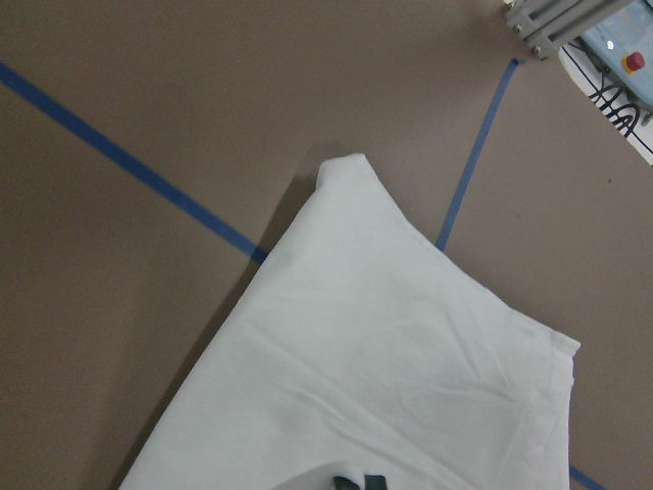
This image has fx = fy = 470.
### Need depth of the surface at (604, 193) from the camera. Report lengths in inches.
21.8

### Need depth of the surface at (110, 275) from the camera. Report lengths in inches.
11.1

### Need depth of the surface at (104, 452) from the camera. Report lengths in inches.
10.4

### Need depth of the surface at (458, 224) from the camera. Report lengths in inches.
16.9

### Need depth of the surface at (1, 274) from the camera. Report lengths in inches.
10.1

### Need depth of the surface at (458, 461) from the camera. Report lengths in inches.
14.5

